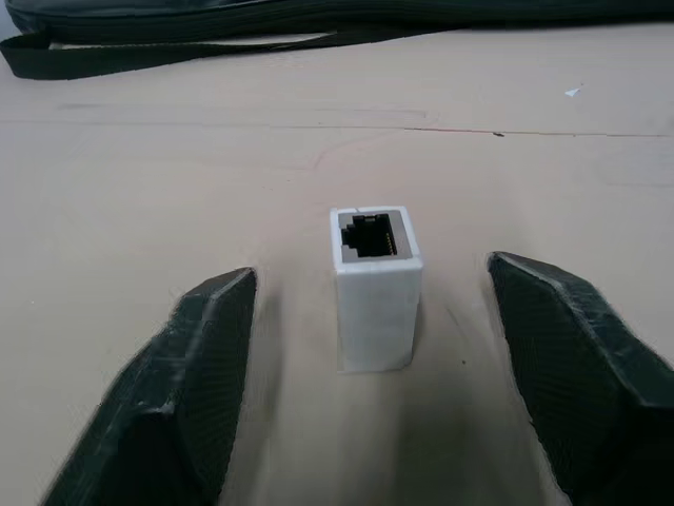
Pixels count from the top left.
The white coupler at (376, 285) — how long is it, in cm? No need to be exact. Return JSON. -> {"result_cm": 4}
